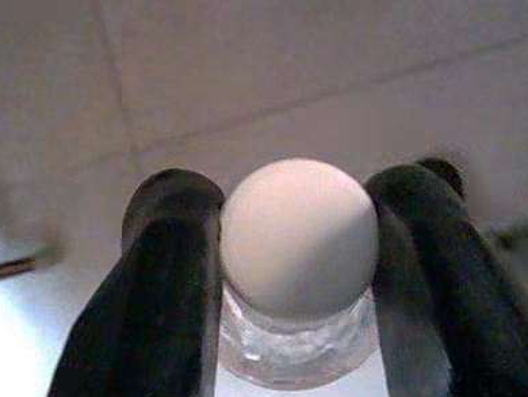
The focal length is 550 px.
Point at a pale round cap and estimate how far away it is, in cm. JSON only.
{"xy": [298, 221], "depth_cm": 8.4}
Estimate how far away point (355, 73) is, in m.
0.661
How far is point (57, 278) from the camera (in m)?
0.757
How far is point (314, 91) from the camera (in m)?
0.671
